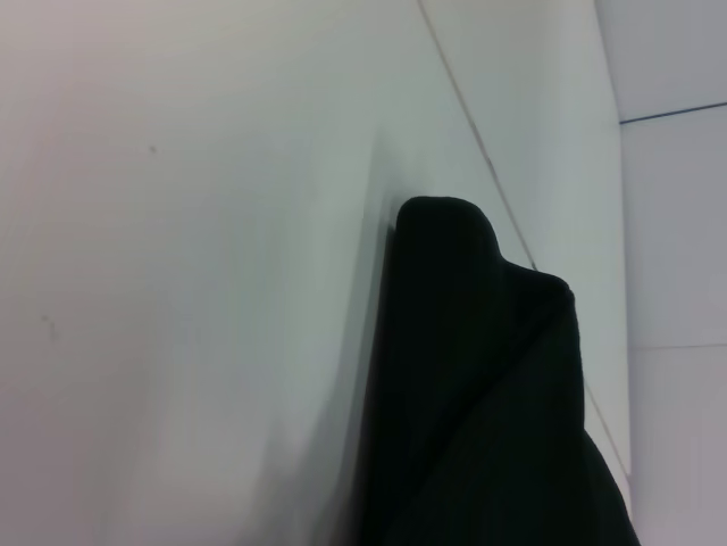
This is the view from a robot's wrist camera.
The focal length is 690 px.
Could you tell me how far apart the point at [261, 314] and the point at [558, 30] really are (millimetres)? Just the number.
564
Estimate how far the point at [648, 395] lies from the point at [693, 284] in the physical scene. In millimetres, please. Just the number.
167
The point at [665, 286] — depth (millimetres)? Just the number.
949
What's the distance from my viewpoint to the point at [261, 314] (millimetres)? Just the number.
180
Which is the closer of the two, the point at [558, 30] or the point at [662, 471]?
point at [558, 30]
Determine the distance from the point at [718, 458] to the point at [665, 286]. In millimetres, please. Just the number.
239
